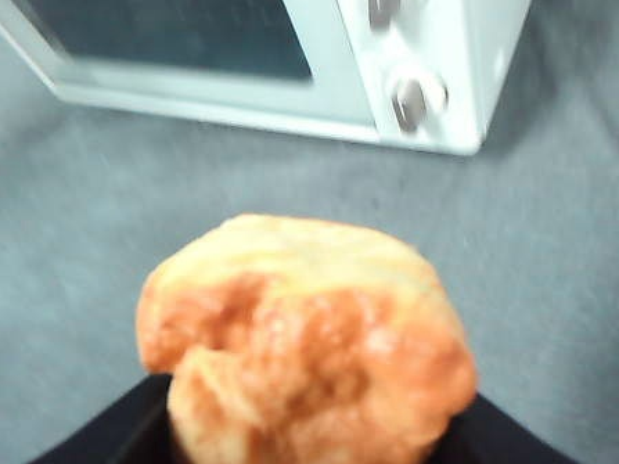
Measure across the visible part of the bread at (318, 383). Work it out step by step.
Real size ≈ 4.3 cm
Edges: (172, 381), (476, 386)
Size in pixels = √((476 - 172)² + (386 - 381)²) = 304 px
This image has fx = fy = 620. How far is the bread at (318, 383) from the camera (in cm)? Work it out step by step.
Distance = focal length · real size / size in pixels = 620 · 4.3 / 304 = 8.8 cm
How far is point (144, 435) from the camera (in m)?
0.090
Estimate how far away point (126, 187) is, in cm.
49.0
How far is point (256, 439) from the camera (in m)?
0.083
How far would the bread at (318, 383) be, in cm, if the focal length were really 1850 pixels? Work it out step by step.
Distance = focal length · real size / size in pixels = 1850 · 4.3 / 304 = 26.2 cm
